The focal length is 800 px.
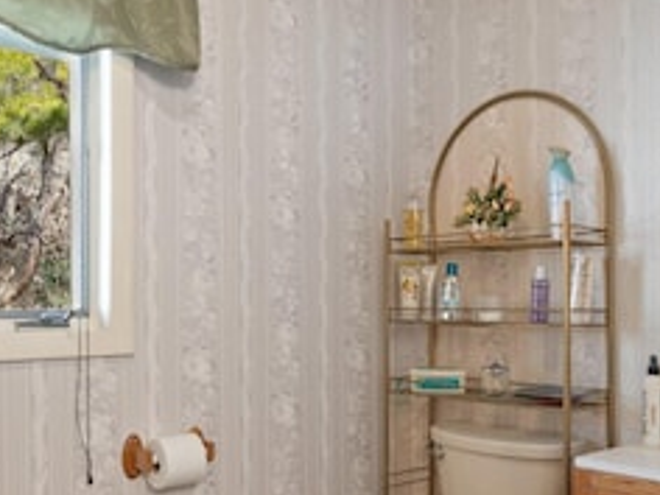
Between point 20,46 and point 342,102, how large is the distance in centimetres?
94

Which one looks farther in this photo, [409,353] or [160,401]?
[409,353]

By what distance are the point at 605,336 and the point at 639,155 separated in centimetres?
49

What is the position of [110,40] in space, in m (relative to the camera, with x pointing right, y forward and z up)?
(-0.51, 1.92, 0.47)

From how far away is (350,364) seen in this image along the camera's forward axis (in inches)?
96.6

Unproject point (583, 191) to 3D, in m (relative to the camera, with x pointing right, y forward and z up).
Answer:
(0.70, 2.23, 0.15)

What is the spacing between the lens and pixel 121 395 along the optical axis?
1.95 meters

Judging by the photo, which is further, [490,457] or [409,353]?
[409,353]

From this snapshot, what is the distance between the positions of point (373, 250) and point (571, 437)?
842 millimetres

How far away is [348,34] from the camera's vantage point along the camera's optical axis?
253 centimetres

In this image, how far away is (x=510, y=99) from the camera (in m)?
2.41

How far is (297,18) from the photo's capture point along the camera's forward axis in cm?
240

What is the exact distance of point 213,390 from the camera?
211 cm

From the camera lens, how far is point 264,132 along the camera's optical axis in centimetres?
229

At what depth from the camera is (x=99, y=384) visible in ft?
6.28

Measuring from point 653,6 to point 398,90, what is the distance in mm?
818

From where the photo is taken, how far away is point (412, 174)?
2666 mm

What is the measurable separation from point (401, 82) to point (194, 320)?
110 centimetres

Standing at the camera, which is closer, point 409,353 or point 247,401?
point 247,401

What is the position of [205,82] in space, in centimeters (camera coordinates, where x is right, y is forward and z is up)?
(-33, 217, 43)

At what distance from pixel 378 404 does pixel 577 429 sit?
2.08 feet
